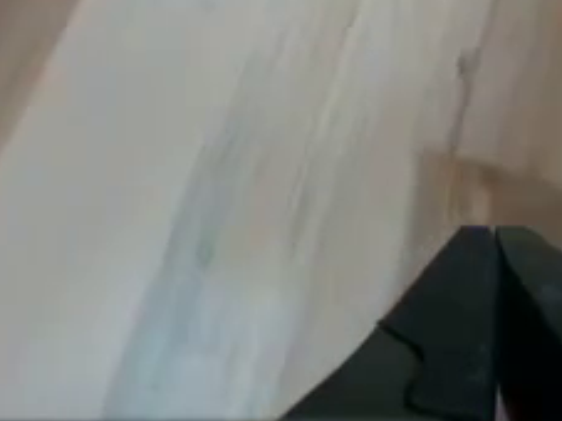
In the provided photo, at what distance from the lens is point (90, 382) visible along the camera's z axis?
0.180 metres

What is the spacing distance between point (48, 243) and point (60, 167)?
0.058ft

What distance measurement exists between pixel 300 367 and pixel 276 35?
79 millimetres

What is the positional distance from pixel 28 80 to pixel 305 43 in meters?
0.066

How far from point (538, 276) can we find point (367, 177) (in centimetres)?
10.1

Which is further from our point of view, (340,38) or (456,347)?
(340,38)

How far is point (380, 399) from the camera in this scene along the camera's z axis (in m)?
0.063

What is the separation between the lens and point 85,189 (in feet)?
0.631

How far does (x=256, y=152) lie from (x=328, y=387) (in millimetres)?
128

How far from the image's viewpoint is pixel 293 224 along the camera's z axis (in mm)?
185

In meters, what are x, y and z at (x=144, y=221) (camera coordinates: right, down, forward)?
(-0.029, 0.002, 0.189)

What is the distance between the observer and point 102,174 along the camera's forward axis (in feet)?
0.633

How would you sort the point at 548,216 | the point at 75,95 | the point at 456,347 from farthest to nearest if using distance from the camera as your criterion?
1. the point at 75,95
2. the point at 548,216
3. the point at 456,347

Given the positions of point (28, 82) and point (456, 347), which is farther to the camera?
point (28, 82)

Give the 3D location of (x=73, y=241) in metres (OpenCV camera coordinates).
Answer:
(-0.045, 0.006, 0.189)

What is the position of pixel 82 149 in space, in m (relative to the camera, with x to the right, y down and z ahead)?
(-0.044, -0.014, 0.195)

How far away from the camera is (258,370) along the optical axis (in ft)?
0.580

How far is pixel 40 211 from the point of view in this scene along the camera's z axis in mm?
192

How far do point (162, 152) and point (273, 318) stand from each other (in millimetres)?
47

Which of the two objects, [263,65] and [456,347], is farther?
[263,65]

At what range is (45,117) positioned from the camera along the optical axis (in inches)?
7.81

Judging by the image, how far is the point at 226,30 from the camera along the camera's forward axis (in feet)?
0.655

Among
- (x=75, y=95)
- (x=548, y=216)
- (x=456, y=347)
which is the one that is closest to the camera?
(x=456, y=347)
